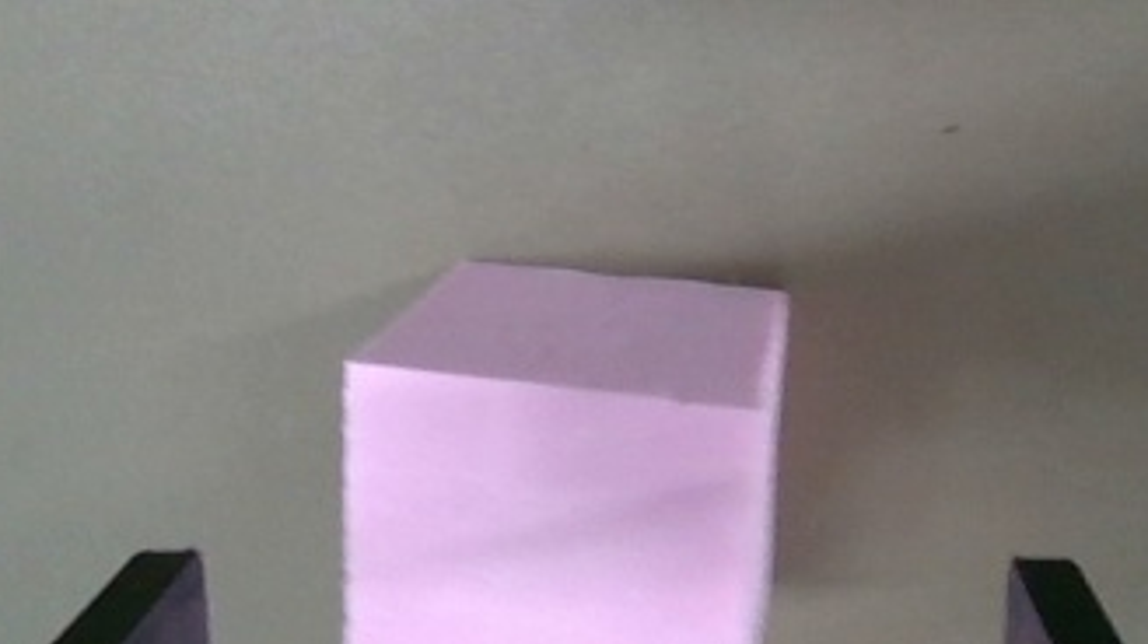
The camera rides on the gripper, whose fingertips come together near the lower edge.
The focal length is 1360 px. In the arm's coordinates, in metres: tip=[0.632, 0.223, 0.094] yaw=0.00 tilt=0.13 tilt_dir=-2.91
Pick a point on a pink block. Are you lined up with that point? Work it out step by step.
Pink block: pixel (565, 509)
Spot straight below the gripper: (653, 514)
Error right in the image ~ -0.013 m
Error up in the image ~ 0.000 m
Image right, in the arm's axes = (cos(yaw), sin(yaw)) = (cos(0.00), sin(0.00)) = (1.000, 0.000)
Image up, in the arm's axes = (-sin(yaw), cos(yaw)) = (0.000, 1.000)
Move = error right * image right + error up * image up = -0.013 * (1.000, 0.000) + 0.000 * (0.000, 1.000) = (-0.013, 0.000) m
New position = tip + move = (0.632, 0.223) + (-0.013, 0.000) = (0.619, 0.223) m
Distance to move = sqrt((-0.013)**2 + 0.000**2) = 0.013 m
Lined up (within 0.02 m)? 0.013 < 0.02, so yes
